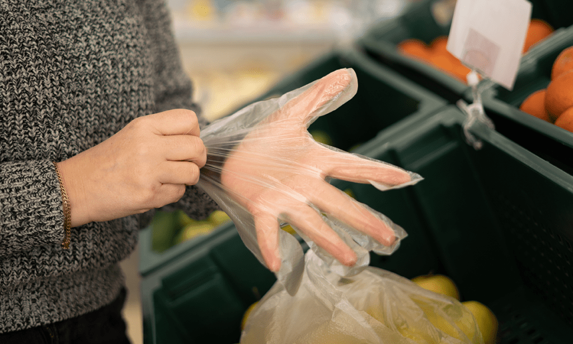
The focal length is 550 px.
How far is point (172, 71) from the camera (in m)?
0.63
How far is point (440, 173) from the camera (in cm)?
62.5
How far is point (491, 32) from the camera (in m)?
0.57
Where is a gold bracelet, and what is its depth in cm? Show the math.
Position in the image: (65, 211)
Opposite edges: (57, 164), (69, 247)
Span in the image = √((69 − 57)² + (247 − 164)²) = 84 px
Real span ≈ 7.0 cm
Distance = focal length × real span / span in the image = 550 × 7.0 / 84 = 45.8 cm
